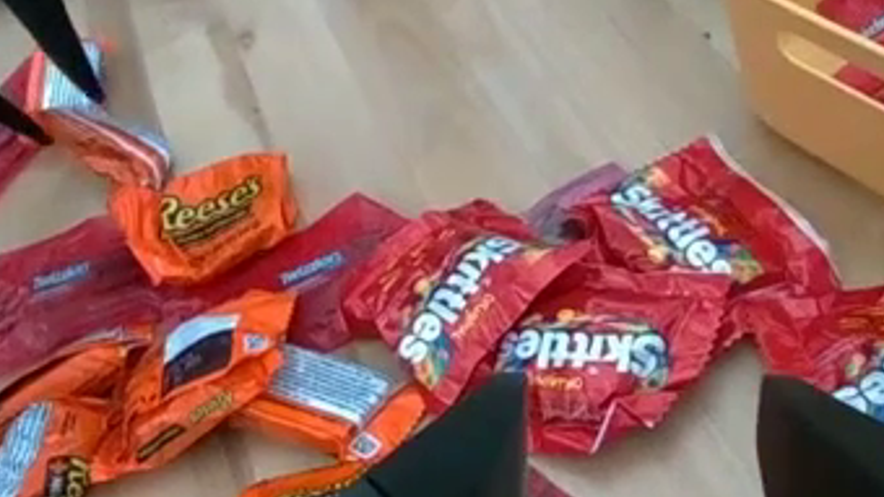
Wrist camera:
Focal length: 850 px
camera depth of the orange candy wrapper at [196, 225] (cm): 34
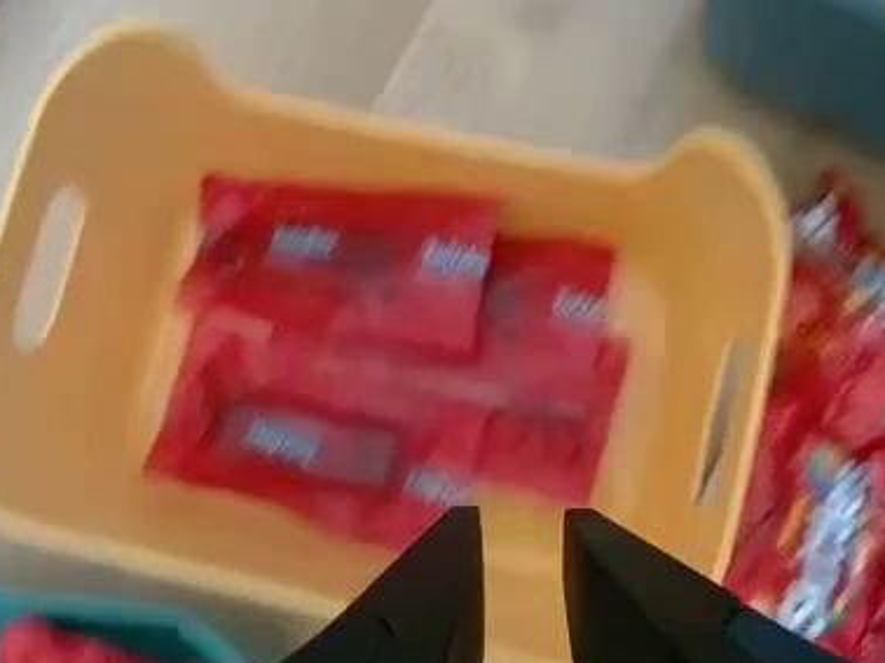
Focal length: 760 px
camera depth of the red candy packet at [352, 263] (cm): 26
